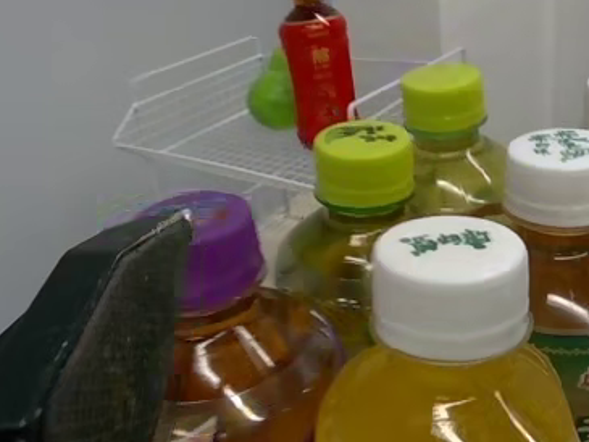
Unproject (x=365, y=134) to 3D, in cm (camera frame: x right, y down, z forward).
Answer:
(2.2, -2.7, 19.5)

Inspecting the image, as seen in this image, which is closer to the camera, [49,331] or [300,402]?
[49,331]

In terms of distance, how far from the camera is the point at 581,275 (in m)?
0.163

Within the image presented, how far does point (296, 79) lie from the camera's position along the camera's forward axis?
566mm

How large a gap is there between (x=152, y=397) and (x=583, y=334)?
0.379 ft

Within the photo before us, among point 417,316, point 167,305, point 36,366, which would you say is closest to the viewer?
point 36,366

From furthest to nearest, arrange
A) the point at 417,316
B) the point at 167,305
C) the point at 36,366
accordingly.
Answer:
the point at 417,316 > the point at 167,305 > the point at 36,366

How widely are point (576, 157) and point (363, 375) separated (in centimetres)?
7.8

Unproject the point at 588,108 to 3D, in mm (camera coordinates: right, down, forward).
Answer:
(102, -39, 211)

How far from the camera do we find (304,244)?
0.207m

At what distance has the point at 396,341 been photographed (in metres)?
0.125

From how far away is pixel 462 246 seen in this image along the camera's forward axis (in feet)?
0.405

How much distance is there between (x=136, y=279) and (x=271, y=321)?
0.086 meters

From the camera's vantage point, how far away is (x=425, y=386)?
0.126 meters

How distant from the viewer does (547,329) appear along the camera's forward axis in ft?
0.529

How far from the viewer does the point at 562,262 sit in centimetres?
16.7

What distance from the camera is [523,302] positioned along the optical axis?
0.399 ft

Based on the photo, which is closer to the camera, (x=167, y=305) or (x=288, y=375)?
(x=167, y=305)

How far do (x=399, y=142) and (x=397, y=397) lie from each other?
8.0cm

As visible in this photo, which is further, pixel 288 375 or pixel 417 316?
pixel 288 375

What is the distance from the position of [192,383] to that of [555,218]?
0.321ft

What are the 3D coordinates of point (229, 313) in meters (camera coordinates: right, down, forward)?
(-0.015, 0.022, 0.157)

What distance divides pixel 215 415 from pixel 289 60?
1.483 feet
